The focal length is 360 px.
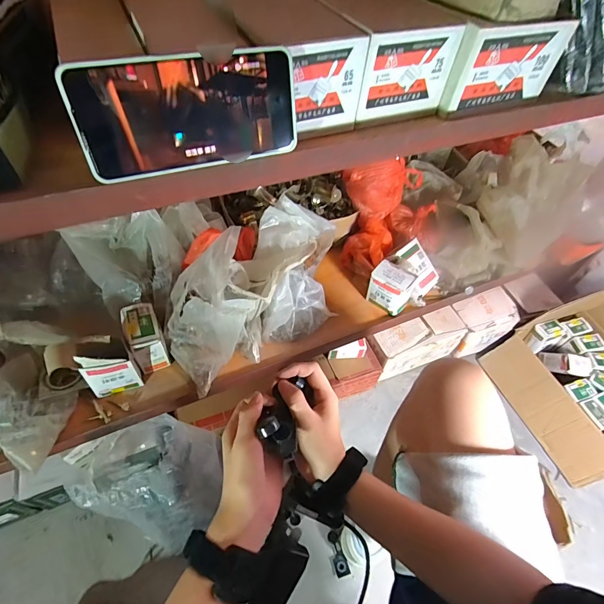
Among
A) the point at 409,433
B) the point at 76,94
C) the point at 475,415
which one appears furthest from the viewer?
the point at 409,433

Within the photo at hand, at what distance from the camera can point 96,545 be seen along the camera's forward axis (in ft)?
2.375

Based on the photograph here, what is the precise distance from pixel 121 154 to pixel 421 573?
0.447 meters

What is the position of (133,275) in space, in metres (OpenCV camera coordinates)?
(-0.301, -0.048, 0.649)

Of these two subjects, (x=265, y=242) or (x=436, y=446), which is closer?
(x=436, y=446)

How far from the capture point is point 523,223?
0.640m

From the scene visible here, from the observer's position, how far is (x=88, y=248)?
612mm

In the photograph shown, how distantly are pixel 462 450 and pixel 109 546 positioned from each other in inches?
28.51

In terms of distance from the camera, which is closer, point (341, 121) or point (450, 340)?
point (341, 121)

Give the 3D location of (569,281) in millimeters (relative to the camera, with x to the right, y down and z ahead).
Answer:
(738, -57, 997)

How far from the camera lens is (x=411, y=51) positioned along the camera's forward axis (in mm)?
338

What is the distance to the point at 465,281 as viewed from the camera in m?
0.763

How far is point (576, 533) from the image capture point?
79.4 cm

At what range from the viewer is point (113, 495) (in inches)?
24.14

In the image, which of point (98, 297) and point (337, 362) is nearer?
point (98, 297)

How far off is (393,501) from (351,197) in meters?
0.592

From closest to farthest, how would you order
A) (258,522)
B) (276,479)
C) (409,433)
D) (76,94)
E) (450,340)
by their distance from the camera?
(76,94)
(258,522)
(276,479)
(409,433)
(450,340)

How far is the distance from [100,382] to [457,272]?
2.262 feet

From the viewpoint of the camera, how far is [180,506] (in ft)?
2.112

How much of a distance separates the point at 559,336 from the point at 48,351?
1.175 m

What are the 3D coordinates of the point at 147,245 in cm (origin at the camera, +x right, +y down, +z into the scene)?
(-27.3, -10.0, 64.0)

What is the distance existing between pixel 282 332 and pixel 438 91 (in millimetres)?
434

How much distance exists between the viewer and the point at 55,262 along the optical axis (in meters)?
0.632
